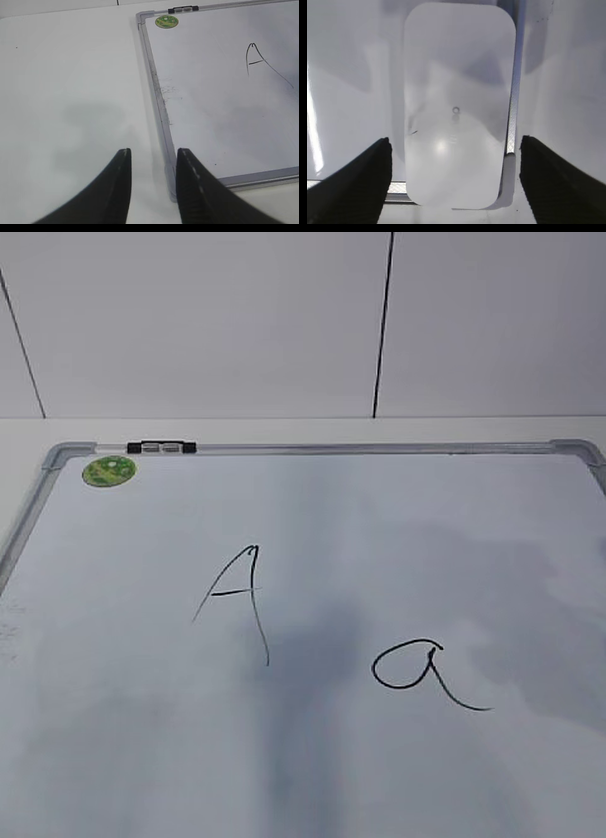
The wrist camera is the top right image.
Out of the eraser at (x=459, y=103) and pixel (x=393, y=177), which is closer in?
The eraser at (x=459, y=103).
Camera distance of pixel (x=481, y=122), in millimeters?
133 mm.
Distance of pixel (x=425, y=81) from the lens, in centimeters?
12.8 cm.
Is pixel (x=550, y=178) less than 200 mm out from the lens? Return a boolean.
True
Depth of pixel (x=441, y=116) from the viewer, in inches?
5.2 in.
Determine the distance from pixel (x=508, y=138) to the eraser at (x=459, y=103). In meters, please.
0.058 m.
